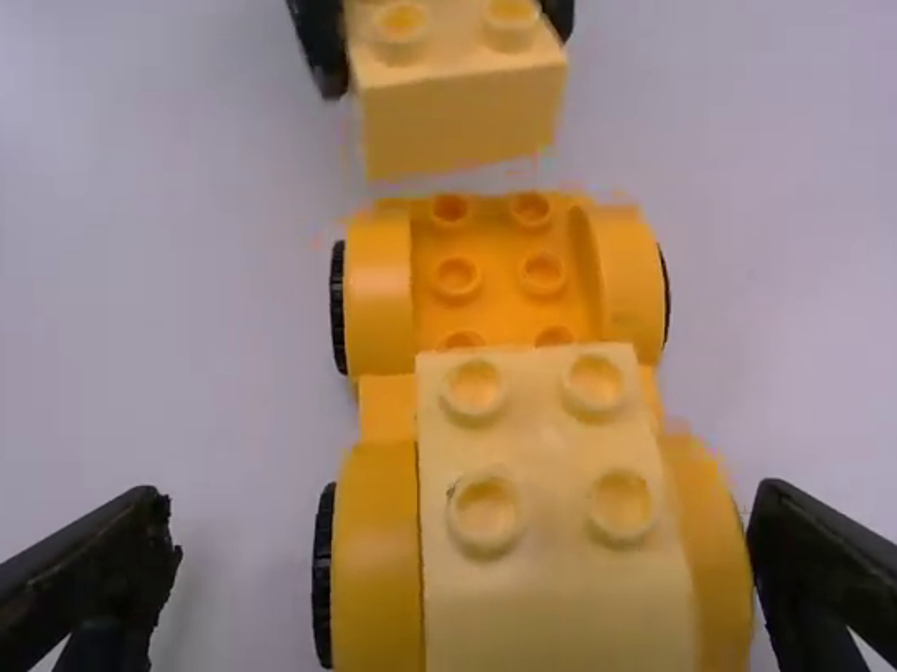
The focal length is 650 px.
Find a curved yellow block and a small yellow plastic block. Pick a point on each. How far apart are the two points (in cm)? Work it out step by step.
Curved yellow block: at (375, 602), depth ~ 7.6 cm
Small yellow plastic block: at (455, 53), depth ~ 9.7 cm
Offset across the image ~ 7.3 cm
Depth offset = 9.7 - 7.6 = 2.1 cm
Straight-line distance = sqrt(offset across the image**2 + depth offset**2) = sqrt(7.3**2 + 2.1**2) = 7.6 cm
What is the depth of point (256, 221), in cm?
16.0
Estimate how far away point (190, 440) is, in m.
0.127
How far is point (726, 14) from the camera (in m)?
0.218
